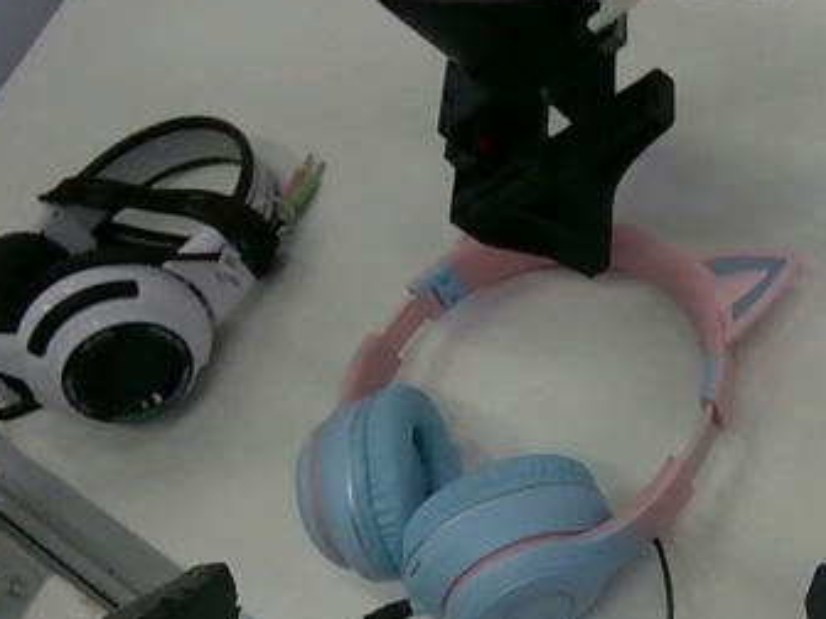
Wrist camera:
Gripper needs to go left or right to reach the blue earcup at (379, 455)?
Left
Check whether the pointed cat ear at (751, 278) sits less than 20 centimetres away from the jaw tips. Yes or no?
No
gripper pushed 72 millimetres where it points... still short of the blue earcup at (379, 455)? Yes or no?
Yes
